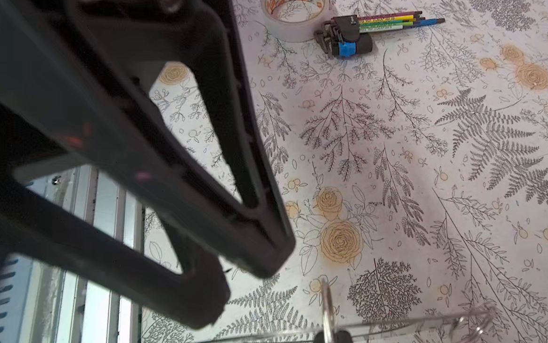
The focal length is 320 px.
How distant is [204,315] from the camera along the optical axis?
9.6 cm

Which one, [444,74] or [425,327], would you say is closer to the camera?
[425,327]

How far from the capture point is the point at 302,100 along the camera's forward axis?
1.242 ft

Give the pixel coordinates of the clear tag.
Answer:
(399,323)

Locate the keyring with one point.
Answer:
[328, 306]

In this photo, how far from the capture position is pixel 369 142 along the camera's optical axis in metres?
0.34

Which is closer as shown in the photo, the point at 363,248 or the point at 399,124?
the point at 363,248

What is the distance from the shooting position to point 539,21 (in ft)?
1.24

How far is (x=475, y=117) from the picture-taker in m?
0.33

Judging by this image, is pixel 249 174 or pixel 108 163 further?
pixel 249 174

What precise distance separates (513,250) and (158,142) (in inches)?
12.52

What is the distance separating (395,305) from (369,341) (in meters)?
0.04

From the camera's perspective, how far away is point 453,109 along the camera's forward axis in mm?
337

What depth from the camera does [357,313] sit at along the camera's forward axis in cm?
26.3

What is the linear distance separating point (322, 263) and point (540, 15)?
44.5 centimetres

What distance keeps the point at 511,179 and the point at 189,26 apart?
0.33 meters

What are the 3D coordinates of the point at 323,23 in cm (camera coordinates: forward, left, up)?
(40.9, -6.7, 18.1)

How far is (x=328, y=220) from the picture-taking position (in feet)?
1.00

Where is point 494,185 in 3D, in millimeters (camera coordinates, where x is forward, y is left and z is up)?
(289, -226, -13)
